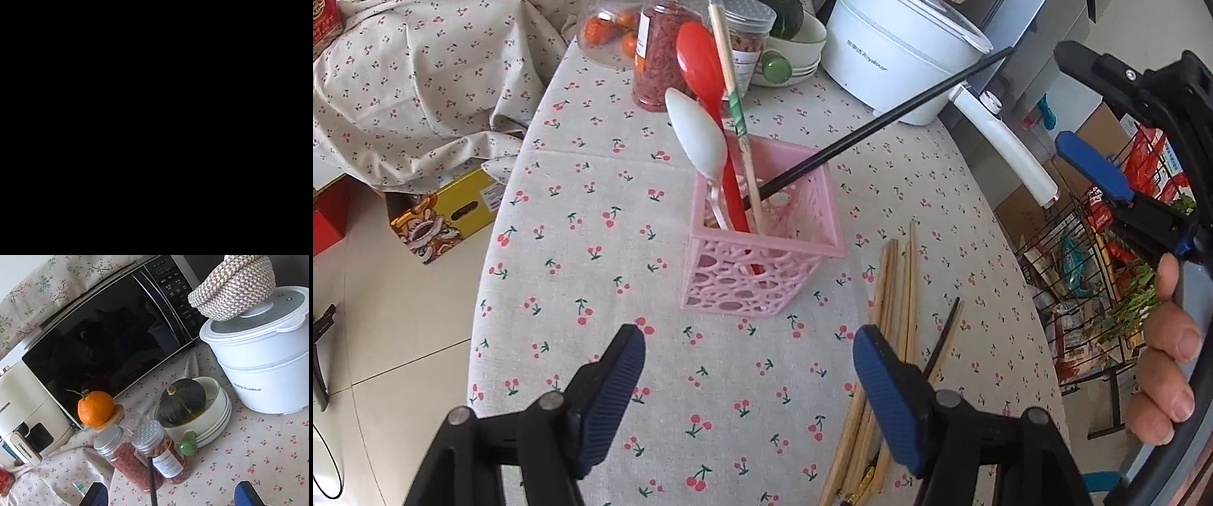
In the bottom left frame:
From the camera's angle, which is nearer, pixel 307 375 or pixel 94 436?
pixel 307 375

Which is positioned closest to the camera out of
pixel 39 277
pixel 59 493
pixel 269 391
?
pixel 269 391

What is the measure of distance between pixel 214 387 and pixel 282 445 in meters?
0.184

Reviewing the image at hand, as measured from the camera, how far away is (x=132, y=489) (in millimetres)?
443

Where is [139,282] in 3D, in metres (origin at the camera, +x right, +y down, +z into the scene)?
(-0.039, -0.235, 0.508)

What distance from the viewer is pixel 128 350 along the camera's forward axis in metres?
0.563

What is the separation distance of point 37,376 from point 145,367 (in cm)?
27.6

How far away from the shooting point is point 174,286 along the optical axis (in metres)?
0.540

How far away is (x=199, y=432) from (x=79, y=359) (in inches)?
13.06

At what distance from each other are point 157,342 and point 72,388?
242 mm

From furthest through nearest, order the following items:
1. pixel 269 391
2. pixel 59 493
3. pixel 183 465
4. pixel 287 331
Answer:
pixel 59 493 → pixel 183 465 → pixel 269 391 → pixel 287 331

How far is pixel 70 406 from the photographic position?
0.553 m

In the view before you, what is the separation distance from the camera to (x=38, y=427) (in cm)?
59.6

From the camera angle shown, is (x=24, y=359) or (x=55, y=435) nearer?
(x=24, y=359)

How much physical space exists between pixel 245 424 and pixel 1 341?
55.6 cm

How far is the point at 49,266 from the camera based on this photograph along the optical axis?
17.43 inches

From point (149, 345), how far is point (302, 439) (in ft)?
1.346

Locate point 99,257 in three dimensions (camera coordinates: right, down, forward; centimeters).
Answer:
(-13.1, -29.5, 47.0)

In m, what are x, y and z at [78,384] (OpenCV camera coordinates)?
(-0.190, 0.004, 0.548)

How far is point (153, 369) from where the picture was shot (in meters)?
0.640

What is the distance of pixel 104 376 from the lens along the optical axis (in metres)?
0.562

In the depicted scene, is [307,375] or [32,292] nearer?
[307,375]

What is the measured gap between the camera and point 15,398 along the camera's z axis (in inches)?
22.12
